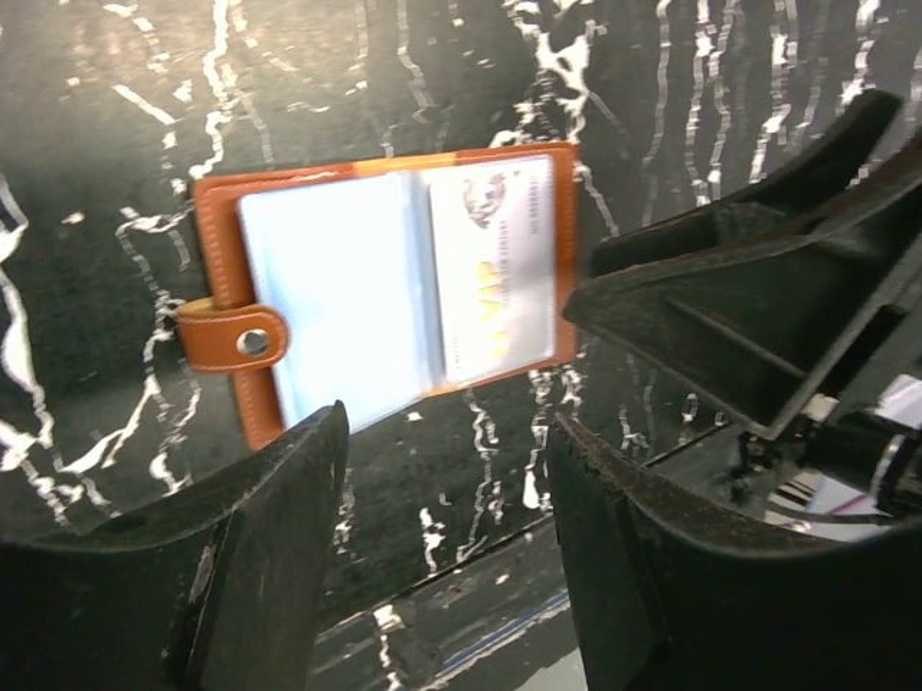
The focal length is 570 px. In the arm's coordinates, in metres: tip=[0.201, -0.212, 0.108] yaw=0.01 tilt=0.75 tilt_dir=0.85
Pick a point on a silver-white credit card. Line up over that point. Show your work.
Silver-white credit card: pixel (494, 238)
Spot straight below the gripper: (331, 337)
Gap right in the image ≈ 0.074 m
Gap up in the image ≈ 0.031 m
Image right, in the arm's axes = (cos(yaw), sin(yaw)) = (cos(0.01), sin(0.01)) = (1.000, 0.010)
Image up, in the arm's axes = (-sin(yaw), cos(yaw)) = (-0.010, 1.000)
Move = gap right × image right + gap up × image up = 0.074 × (1.000, 0.010) + 0.031 × (-0.010, 1.000) = (0.074, 0.032) m
Goal = tip + move = (0.201, -0.212) + (0.074, 0.032) = (0.275, -0.180) m
Length of the move = √(0.074² + 0.032²) = 0.081 m
Lined up to begin with (within 0.02 m)? 0.081 ≥ 0.02, so no
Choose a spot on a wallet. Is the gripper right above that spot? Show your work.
Wallet: pixel (382, 284)
Spot straight below the gripper: (331, 337)
Gap right in the image ≈ 0.022 m
Gap up in the image ≈ 0.018 m
Image right, in the arm's axes = (cos(yaw), sin(yaw)) = (cos(0.01), sin(0.01)) = (1.000, 0.010)
Image up, in the arm's axes = (-sin(yaw), cos(yaw)) = (-0.010, 1.000)
Move = gap right × image right + gap up × image up = 0.022 × (1.000, 0.010) + 0.018 × (-0.010, 1.000) = (0.022, 0.018) m
Goal = tip + move = (0.201, -0.212) + (0.022, 0.018) = (0.223, -0.194) m
Length of the move = √(0.022² + 0.018²) = 0.028 m
Lined up (within 0.02 m)? 0.028 ≥ 0.02, so no
